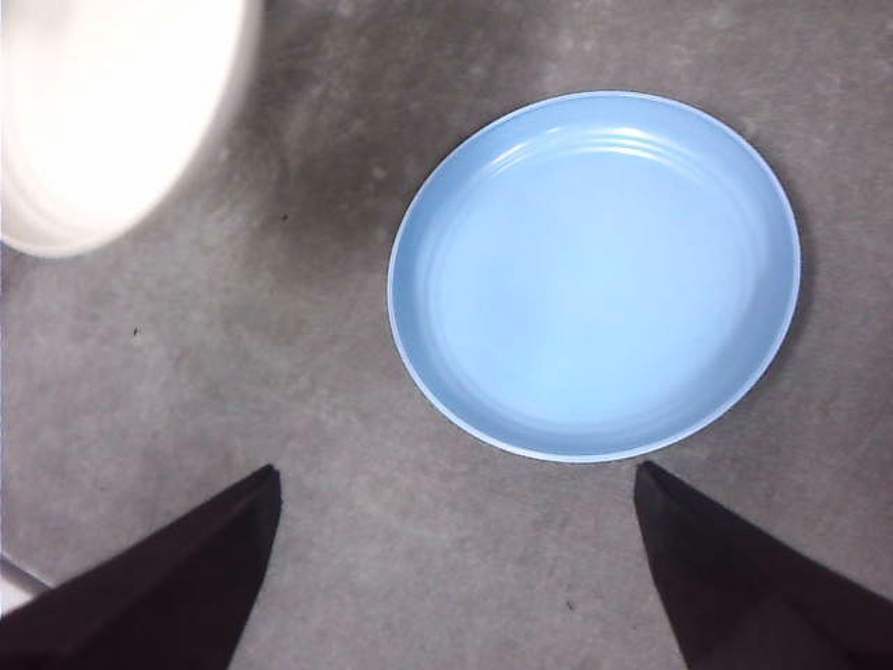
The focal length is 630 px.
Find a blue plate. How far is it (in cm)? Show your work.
Position in the image: (593, 278)
Endpoints: (389, 277), (798, 277)
Span in the image = 798 - 389 = 409 px
Actual span ≈ 19.5 cm
Distance from the camera = focal length * actual span / span in the image = 630 * 19.5 / 409 = 30.0 cm
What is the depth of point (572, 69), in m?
0.39
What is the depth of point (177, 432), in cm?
37.3
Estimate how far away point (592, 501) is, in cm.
29.6
